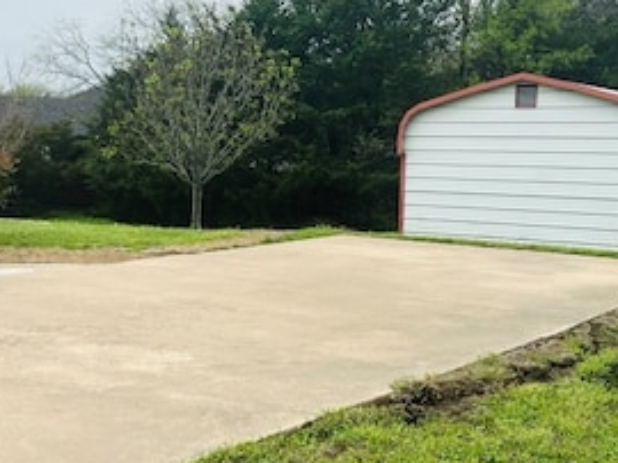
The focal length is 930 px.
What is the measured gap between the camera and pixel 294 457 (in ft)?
11.5

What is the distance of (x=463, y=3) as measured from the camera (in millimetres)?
28595

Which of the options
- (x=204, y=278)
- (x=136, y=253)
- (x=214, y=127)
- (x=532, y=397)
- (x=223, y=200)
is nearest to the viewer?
(x=532, y=397)

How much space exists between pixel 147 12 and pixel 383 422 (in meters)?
23.4

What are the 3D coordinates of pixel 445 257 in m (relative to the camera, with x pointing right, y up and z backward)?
(1.51, -0.29, -10.39)

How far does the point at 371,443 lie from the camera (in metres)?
3.72

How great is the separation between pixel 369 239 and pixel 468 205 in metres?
2.40

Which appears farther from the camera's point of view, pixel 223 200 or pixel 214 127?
pixel 223 200

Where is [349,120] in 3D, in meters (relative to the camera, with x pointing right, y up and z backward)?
(1.02, 2.83, -23.75)

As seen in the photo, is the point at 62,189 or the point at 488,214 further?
the point at 62,189

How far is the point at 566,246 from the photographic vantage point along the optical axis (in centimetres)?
1286

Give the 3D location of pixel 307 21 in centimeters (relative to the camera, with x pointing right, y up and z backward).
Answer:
(-3, 533, -2372)

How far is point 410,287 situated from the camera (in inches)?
310

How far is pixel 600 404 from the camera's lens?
4.47 m

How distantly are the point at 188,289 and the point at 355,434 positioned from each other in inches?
148

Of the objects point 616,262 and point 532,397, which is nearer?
point 532,397

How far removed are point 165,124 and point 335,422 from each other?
57.8 ft

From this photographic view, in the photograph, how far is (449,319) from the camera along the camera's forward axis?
6.41 meters

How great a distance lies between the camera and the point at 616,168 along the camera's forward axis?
1264 centimetres

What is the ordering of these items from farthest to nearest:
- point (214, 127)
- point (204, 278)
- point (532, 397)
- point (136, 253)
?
point (214, 127), point (136, 253), point (204, 278), point (532, 397)

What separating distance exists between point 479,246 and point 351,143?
479 inches

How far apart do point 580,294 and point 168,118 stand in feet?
46.2

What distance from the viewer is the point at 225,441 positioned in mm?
3658
